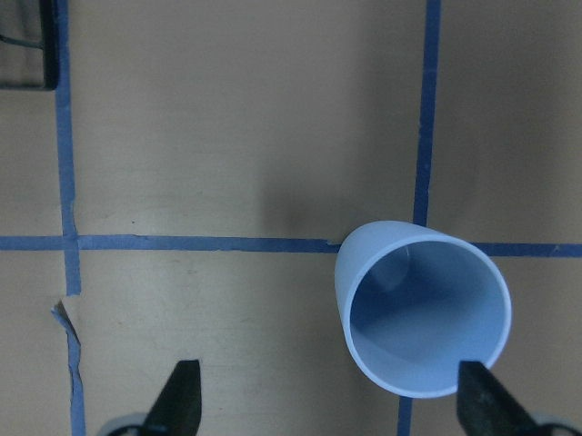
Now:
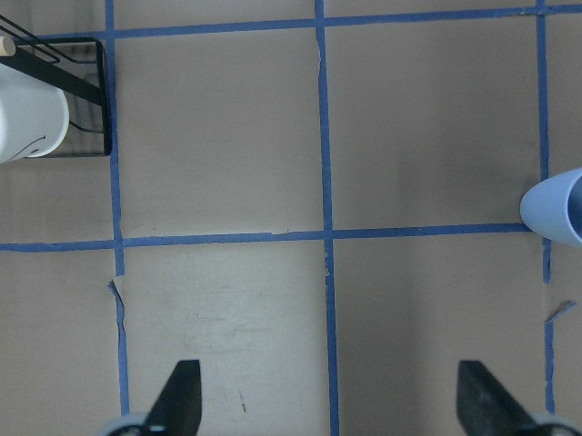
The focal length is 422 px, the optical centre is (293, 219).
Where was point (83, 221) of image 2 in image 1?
[8, 201]
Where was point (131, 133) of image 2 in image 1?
[94, 54]
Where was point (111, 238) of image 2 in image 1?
[58, 233]
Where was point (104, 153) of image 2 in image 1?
[44, 84]
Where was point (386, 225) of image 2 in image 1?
[510, 239]
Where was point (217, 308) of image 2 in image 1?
[233, 352]
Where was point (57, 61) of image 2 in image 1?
out of view
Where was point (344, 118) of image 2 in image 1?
[464, 58]
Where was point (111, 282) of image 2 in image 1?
[58, 304]
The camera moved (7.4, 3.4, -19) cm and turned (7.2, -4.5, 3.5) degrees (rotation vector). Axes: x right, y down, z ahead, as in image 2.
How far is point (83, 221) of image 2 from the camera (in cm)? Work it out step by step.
In image 1: (8, 201)
Lens distortion: small
With the camera's turn undone = (8, 201) rotated by (-7.2, 4.5, -3.5) degrees = (54, 269)
Parallax in y = 269 - 221 = 48 px
Pixels from centre = 269 - 219 = 50 px
Depth = (focal length * move down - pixels from centre * move ahead) / parallax = (422 * 3.4 - 50 * (-19)) / 48 = (1434.8 - (-950)) / 48 = 2384.8 / 48 = 49.7 cm
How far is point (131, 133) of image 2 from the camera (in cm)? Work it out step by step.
In image 1: (94, 54)
Lens distortion: small
With the camera's turn undone = (94, 54) rotated by (-7.2, 4.5, -3.5) degrees = (132, 127)
Parallax in y = 127 - 133 = -6 px, too small to triangulate
Estimated depth: about 48.3 cm
